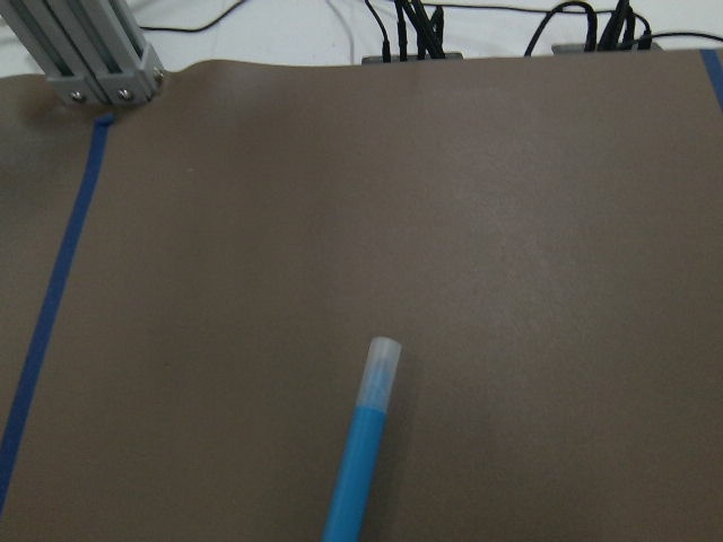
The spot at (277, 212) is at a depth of 11.9in.
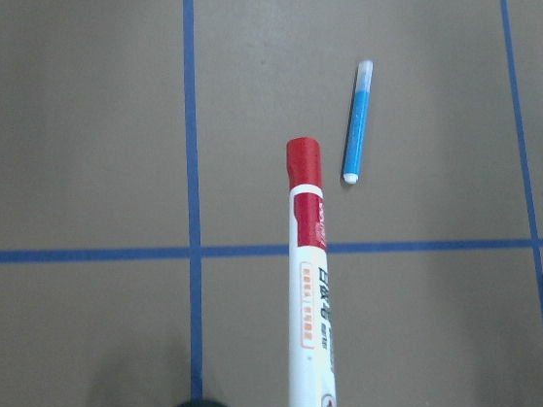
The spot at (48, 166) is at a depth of 14.7in.
